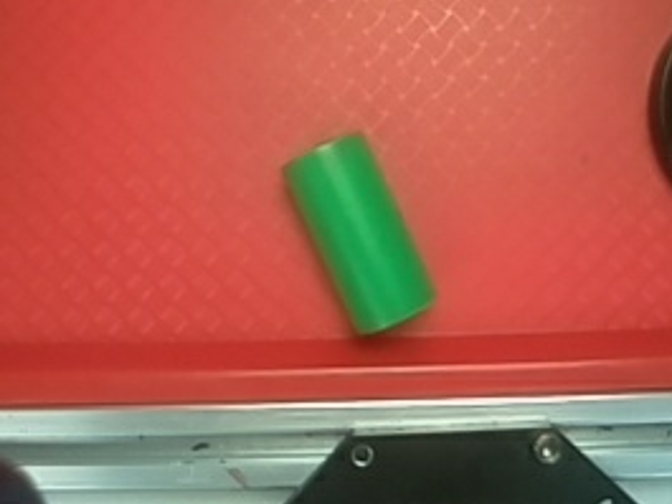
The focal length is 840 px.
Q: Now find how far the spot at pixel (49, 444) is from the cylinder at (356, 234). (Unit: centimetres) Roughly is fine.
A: ~13 cm
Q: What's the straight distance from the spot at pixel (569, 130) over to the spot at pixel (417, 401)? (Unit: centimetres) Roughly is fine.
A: ~11 cm
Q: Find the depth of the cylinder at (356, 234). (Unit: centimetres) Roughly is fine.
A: ~27 cm
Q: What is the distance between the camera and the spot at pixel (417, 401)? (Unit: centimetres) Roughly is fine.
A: ~28 cm
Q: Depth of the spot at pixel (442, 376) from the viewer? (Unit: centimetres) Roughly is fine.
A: ~28 cm
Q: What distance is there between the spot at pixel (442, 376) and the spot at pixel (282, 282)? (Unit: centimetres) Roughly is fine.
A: ~6 cm
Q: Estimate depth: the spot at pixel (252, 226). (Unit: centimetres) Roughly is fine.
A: ~29 cm
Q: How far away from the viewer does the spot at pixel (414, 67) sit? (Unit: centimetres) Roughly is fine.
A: ~29 cm
